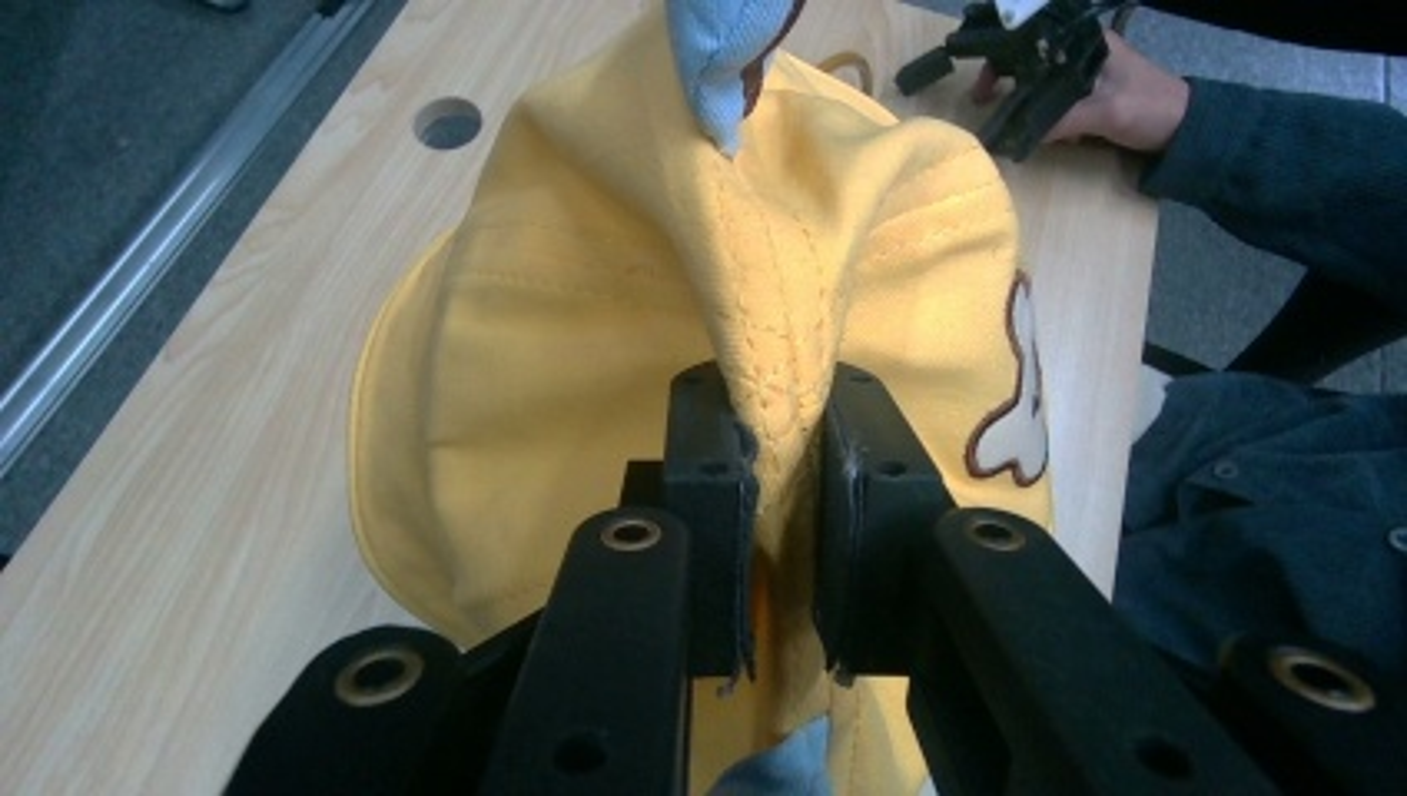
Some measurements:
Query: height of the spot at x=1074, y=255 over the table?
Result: around 0.0 centimeters
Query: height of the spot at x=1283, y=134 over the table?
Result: around 6.9 centimeters
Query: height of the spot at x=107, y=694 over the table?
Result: around 0.0 centimeters
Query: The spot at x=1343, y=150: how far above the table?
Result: around 7.1 centimeters
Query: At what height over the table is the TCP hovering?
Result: around 31.8 centimeters
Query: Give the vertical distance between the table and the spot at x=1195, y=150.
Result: around 5.2 centimeters
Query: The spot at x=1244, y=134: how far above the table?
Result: around 6.4 centimeters
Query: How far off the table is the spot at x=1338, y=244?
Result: around 3.0 centimeters
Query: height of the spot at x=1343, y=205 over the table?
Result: around 5.2 centimeters
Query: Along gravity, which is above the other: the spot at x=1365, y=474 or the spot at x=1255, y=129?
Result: the spot at x=1255, y=129
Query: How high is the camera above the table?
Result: around 42.5 centimeters
